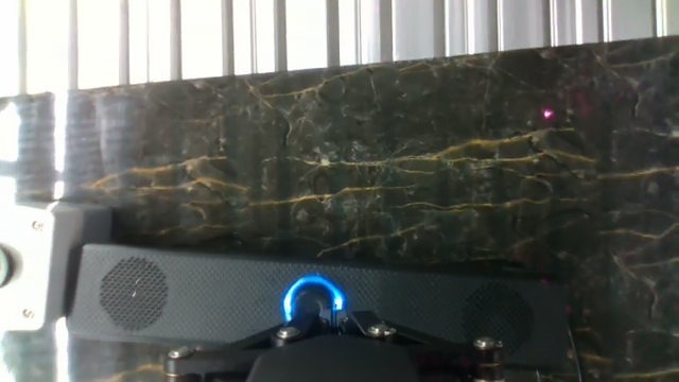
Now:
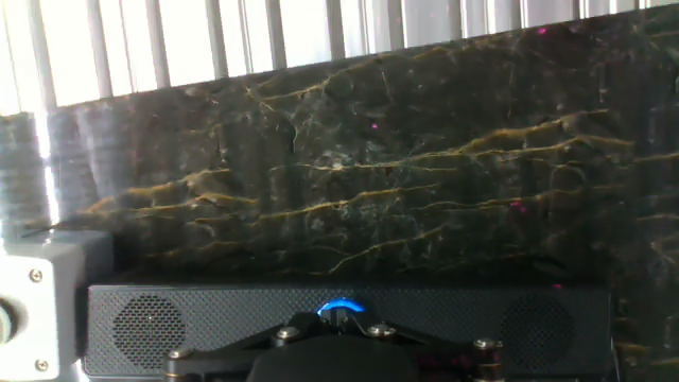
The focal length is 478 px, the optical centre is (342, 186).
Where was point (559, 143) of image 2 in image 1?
[528, 156]
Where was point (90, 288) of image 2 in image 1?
[85, 246]
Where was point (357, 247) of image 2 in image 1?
[337, 239]
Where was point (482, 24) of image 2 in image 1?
[462, 46]
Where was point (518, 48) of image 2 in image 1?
[493, 68]
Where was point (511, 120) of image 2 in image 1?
[485, 132]
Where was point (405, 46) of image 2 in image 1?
[394, 59]
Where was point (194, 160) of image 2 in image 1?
[195, 147]
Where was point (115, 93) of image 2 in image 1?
[131, 82]
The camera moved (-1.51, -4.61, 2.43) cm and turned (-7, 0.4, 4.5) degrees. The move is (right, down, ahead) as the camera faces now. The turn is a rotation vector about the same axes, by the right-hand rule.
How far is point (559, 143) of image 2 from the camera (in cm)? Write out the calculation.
Same point in image 1: (528, 156)
Lens distortion: small
With the camera's turn undone = (528, 156) rotated by (7, -0.4, -4.5) degrees = (522, 82)
Disparity in y = 82 - 143 = -61 px
Pixels from centre = 82 - 186 = -104 px
Depth = (focal length × move down - pixels from centre × move ahead) / disparity = (478 × (-4.61) - (-104) × 2.43) / (-61) = (-2203.58 - (-252.72)) / (-61) = -1950.86 / (-61) = 32.0 cm
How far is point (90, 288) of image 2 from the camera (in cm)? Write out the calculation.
Same point in image 1: (85, 246)
Lens distortion: small
With the camera's turn undone = (85, 246) rotated by (7, -0.4, -4.5) degrees = (87, 207)
Disparity in y = 207 - 288 = -81 px
Pixels from centre = 207 - 186 = 21 px
Depth = (focal length × move down - pixels from centre × move ahead) / disparity = (478 × (-4.61) - 21 × 2.43) / (-81) = (-2203.58 - 51.03) / (-81) = -2254.61 / (-81) = 27.8 cm
